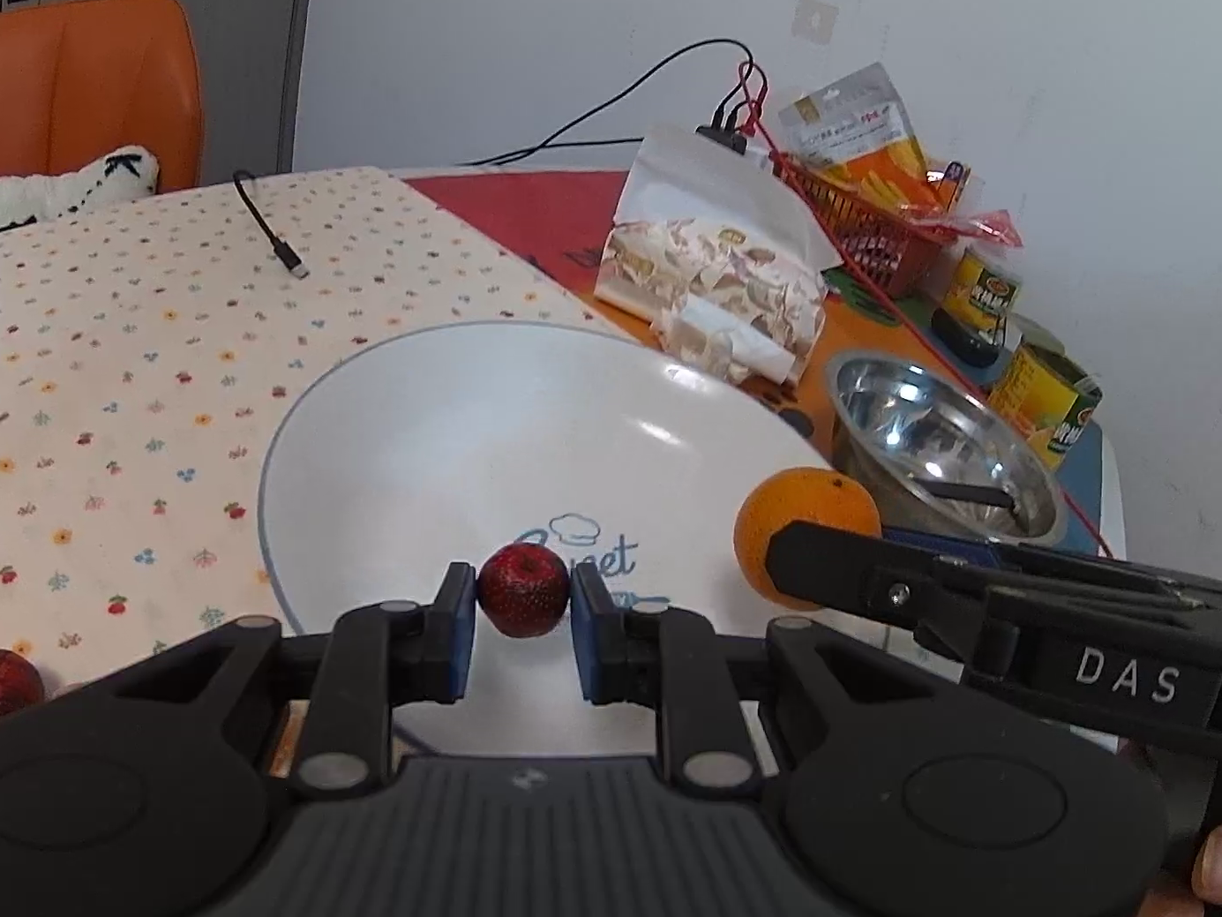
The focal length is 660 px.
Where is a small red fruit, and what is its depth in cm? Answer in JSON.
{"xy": [521, 580], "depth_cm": 14.0}
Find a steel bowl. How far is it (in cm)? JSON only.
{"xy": [909, 428], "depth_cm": 30.9}
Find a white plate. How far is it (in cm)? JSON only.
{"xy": [457, 440], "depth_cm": 24.8}
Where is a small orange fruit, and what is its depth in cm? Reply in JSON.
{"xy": [800, 492], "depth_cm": 16.1}
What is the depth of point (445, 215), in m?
0.463
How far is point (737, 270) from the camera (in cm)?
35.7
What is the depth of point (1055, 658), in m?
0.077
